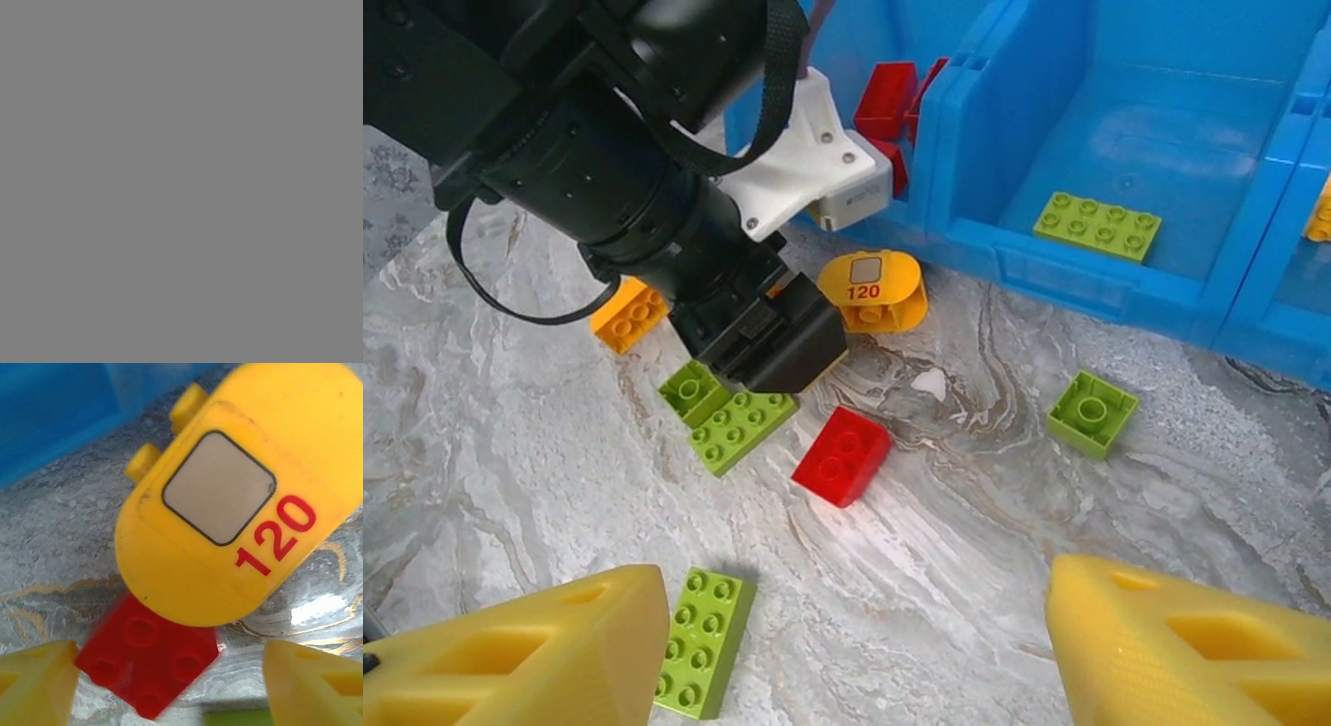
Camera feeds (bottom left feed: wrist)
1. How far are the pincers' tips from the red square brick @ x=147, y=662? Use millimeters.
Estimated at 11 mm.
